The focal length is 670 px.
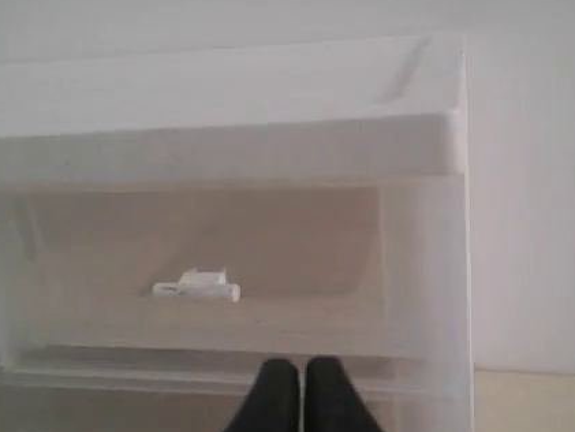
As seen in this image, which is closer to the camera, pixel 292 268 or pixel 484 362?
pixel 292 268

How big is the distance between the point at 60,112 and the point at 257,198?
0.314 feet

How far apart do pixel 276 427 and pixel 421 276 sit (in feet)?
0.46

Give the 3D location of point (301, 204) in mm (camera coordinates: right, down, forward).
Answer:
(5, -4, 231)

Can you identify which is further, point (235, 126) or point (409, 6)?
point (409, 6)

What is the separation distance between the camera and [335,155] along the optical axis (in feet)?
0.66

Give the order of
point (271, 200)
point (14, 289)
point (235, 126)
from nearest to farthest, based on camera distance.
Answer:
1. point (235, 126)
2. point (271, 200)
3. point (14, 289)

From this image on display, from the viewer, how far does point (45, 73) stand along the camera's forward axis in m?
0.44

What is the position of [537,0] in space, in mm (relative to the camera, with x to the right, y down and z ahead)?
(149, -128, 400)

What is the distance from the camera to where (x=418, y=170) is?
0.20 metres

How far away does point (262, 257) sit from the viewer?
243mm

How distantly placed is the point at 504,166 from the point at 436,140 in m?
0.27

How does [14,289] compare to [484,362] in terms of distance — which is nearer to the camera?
[14,289]

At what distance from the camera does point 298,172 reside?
0.21 meters

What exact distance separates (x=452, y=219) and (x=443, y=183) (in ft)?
0.04

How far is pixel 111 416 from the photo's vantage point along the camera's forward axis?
279 mm

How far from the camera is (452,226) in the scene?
21.2 cm

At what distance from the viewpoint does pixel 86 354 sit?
27.5 centimetres

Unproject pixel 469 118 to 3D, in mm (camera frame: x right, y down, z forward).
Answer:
(118, -63, 434)

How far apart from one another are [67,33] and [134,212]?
289 mm

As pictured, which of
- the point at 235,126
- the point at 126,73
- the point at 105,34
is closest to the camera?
the point at 235,126

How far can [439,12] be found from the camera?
41.8cm

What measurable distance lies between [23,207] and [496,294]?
0.34 metres
